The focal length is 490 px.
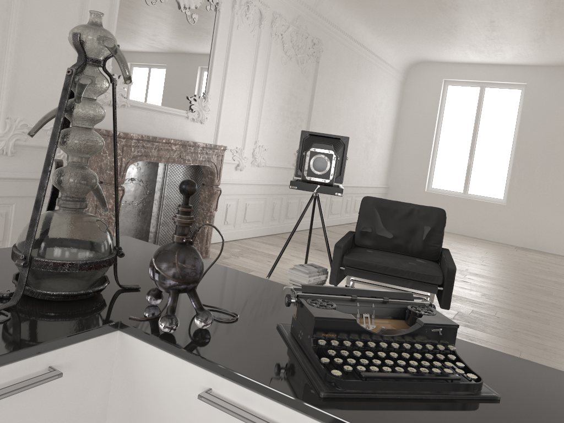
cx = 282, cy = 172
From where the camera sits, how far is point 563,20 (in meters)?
7.30

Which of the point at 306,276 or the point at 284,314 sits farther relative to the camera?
the point at 306,276

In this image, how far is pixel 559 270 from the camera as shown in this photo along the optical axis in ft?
26.1

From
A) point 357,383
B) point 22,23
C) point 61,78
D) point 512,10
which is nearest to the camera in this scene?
point 357,383

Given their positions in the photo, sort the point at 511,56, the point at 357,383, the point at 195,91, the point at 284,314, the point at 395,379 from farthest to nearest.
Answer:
the point at 511,56, the point at 195,91, the point at 284,314, the point at 395,379, the point at 357,383

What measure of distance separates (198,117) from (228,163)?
864 mm

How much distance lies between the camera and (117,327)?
1.02m

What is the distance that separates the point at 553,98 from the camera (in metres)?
10.1

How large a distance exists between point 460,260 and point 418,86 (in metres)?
5.26

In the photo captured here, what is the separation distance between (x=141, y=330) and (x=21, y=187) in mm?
3363

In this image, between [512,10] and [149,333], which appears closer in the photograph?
[149,333]

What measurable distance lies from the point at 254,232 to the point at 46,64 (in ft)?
12.3

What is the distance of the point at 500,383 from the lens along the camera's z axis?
3.24 ft

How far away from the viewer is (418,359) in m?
1.01

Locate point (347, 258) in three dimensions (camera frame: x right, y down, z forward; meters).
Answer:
(0.53, 0.70, 3.99)

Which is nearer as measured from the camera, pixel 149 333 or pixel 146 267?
pixel 149 333

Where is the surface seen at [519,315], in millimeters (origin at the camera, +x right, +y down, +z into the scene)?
(2378, 1428, 4871)

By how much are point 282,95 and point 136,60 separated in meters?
2.75

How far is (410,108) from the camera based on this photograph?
11593 millimetres

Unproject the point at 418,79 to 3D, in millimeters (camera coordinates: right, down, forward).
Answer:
(3227, -2214, 11526)

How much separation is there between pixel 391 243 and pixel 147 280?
11.6 feet

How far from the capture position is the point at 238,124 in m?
6.22

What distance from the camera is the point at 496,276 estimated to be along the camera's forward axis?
6.71 m
